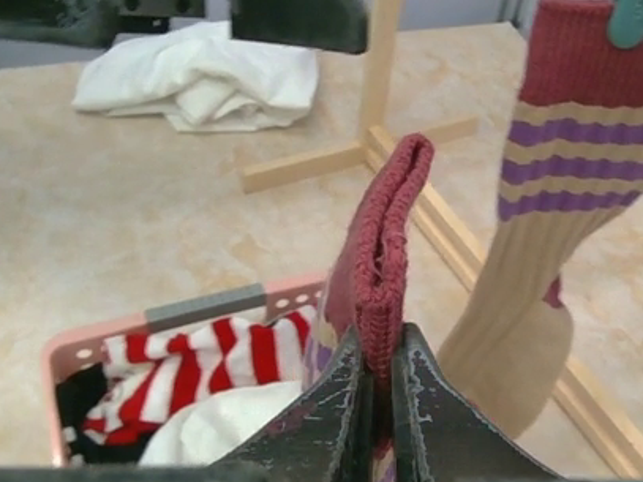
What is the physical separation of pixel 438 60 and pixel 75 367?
59.4cm

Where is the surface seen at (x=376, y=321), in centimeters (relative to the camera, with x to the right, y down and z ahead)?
(1.1, 1.5, 13.1)

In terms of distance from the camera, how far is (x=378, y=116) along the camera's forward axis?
0.676m

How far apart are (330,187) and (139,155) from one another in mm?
189

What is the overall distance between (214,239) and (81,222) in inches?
4.58

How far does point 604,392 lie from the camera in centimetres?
48.9

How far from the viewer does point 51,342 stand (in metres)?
0.445

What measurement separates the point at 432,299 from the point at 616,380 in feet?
0.559

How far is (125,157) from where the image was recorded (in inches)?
27.35

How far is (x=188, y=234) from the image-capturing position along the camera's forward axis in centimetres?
63.0

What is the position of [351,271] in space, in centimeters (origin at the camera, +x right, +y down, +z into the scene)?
(0.7, 0.6, 14.3)

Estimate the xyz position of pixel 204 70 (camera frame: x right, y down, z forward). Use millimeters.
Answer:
(-113, -169, 699)

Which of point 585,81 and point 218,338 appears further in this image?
point 218,338

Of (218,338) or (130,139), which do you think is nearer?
(218,338)

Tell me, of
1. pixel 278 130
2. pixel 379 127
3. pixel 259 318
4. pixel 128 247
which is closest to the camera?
pixel 259 318

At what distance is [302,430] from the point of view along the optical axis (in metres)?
0.089

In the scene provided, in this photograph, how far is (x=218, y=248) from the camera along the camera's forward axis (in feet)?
2.036

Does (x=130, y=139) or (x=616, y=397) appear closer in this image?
(x=616, y=397)

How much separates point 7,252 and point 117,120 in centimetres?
19.3

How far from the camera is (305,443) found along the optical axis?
8.4cm

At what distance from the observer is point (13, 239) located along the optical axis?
2.015 ft

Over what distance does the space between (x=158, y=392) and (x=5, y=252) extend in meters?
0.255

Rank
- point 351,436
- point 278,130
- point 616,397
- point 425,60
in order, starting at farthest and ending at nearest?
point 425,60, point 278,130, point 616,397, point 351,436
